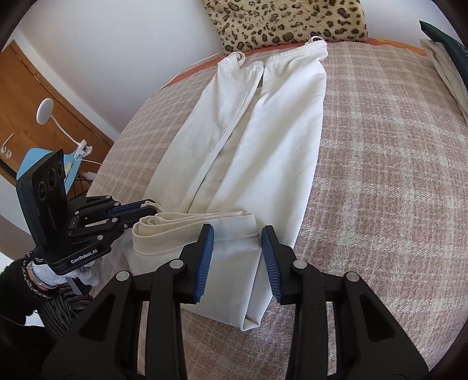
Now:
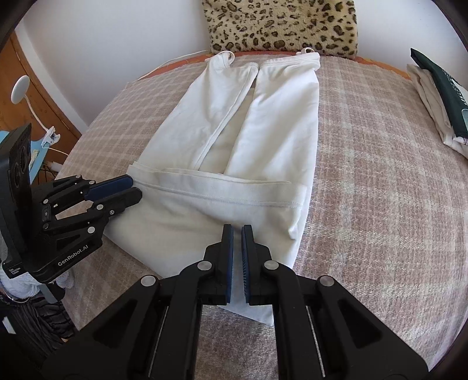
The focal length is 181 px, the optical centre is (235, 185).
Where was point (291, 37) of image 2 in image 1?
[298, 28]
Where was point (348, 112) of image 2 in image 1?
[358, 101]
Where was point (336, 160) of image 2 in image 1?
[343, 156]
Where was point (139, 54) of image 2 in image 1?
[157, 64]
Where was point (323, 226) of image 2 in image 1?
[324, 230]
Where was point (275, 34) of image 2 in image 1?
[281, 27]
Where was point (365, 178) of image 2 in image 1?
[375, 174]
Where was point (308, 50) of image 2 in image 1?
[315, 39]
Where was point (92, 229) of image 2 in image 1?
moved
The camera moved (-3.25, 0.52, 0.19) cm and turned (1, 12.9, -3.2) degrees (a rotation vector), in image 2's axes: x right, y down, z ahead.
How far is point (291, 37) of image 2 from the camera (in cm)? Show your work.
Same point in image 1: (298, 28)
Lens distortion: too large to triangulate
Estimated depth ≈ 27.7 cm
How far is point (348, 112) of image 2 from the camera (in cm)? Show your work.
Same point in image 1: (358, 101)
Lens distortion: too large to triangulate
Estimated depth ≈ 17.1 cm
